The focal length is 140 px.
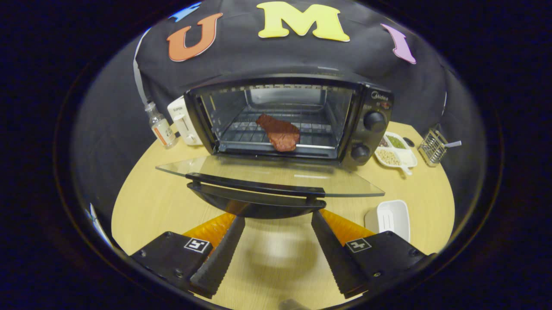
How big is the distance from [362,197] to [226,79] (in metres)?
0.335

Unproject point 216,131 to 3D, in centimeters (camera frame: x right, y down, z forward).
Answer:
(-13.3, -6.0, 26.4)

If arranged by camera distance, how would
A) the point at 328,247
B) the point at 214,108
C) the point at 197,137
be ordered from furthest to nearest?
the point at 197,137 > the point at 214,108 > the point at 328,247

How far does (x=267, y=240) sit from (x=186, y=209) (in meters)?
0.175

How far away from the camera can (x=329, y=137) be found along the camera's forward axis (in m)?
0.286

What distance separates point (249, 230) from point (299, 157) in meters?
0.179

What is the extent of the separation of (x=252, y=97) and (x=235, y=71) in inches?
7.34

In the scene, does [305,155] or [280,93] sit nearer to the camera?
[305,155]

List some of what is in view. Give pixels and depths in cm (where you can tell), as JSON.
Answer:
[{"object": "wire holder", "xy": [432, 147]}, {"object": "empty white tray", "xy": [390, 218]}, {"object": "round wooden table", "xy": [151, 202]}, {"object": "black toaster oven", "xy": [371, 107], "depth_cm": 15.7}, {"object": "small clear bottle", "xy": [160, 125]}, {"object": "white toaster", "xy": [184, 121], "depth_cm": 28.6}]

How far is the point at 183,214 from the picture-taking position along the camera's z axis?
201mm

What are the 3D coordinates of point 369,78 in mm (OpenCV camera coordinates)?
(368, -369, 381)

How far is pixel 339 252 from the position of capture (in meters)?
0.063

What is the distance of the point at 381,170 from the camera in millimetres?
261

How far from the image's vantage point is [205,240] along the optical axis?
0.242 ft

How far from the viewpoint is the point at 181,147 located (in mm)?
373

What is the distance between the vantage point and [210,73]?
414 mm

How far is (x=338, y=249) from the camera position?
0.066 meters

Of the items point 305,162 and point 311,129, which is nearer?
point 305,162
